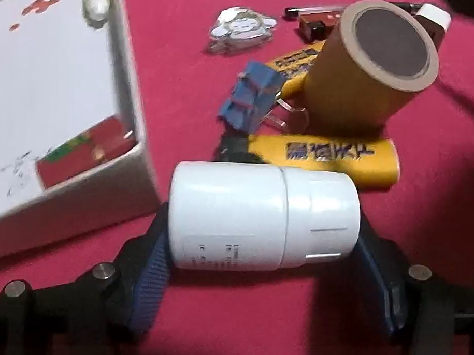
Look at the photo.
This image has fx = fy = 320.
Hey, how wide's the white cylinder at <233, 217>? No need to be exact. 3 cm
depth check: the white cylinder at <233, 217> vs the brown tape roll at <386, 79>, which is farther The brown tape roll
